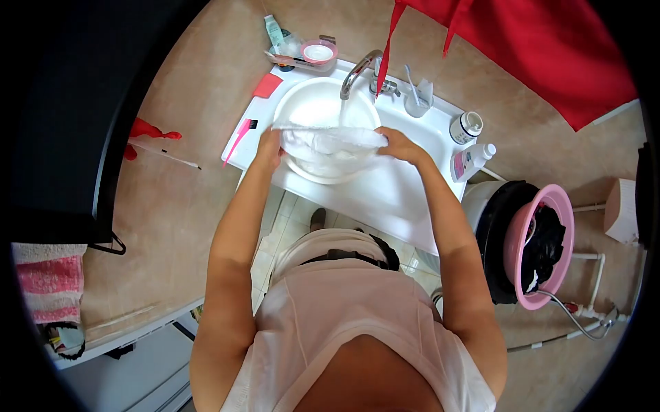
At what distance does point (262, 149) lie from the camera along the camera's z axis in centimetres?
43.1

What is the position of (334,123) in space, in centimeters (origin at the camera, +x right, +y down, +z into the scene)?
(1.5, -26.1, 74.6)

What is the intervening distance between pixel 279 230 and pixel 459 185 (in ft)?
3.681

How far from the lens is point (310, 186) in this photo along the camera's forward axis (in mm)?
648

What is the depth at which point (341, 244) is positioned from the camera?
1.376ft

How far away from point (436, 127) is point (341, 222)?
927 millimetres

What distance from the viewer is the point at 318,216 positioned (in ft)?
4.413

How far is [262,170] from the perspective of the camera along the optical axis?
1.367 ft

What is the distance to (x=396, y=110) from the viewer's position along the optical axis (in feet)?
2.159

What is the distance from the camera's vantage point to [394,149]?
0.469 metres

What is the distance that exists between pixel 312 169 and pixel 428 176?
15.40 inches

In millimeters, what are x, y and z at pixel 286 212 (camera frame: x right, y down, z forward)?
(-296, 117, 1397)

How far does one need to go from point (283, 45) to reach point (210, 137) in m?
0.400

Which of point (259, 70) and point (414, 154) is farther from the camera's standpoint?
point (259, 70)

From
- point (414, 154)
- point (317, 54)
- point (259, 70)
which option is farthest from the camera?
point (259, 70)

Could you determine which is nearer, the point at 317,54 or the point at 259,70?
the point at 317,54

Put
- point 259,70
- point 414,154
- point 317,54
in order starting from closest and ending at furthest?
point 414,154 < point 317,54 < point 259,70

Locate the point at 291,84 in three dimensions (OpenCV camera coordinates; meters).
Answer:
(-0.141, -0.401, 0.683)

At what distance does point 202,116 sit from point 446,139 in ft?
2.546

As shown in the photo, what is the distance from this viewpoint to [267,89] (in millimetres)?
686

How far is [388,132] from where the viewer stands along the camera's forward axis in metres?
0.489

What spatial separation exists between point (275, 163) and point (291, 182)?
20.1 cm

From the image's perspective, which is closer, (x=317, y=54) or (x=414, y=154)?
(x=414, y=154)
